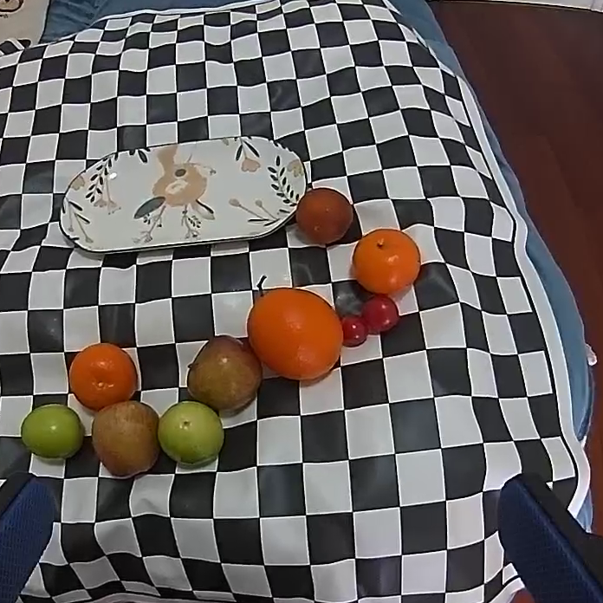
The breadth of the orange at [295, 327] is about 8.2cm.
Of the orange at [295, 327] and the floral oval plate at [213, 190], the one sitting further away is the floral oval plate.
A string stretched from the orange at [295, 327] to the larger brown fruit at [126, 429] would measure 16.7cm.
